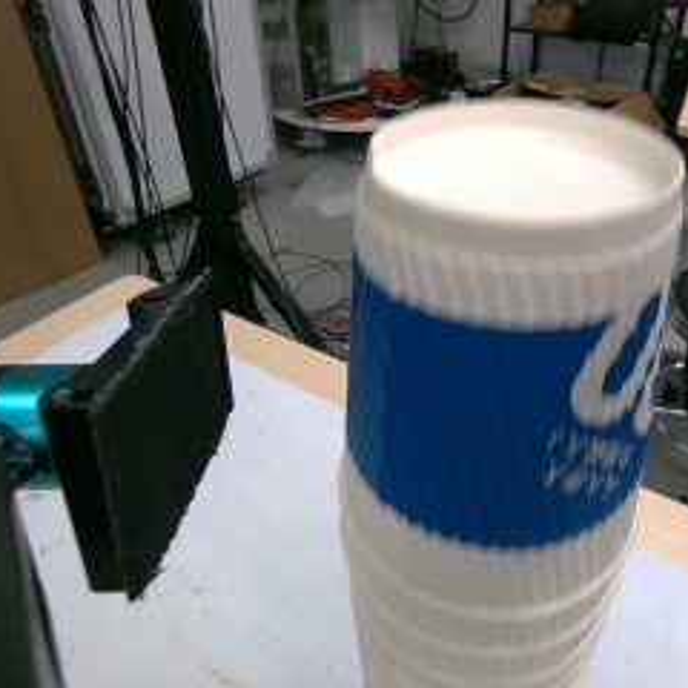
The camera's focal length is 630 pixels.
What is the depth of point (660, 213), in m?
0.11
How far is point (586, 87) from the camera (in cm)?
278.9
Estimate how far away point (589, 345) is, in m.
0.11
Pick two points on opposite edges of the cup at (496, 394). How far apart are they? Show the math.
Physical size ≈ 6.3 cm
Opposite edges: (351, 386), (648, 404)
Apparent size = √((648 − 351)² + (404 − 386)²) = 298 px
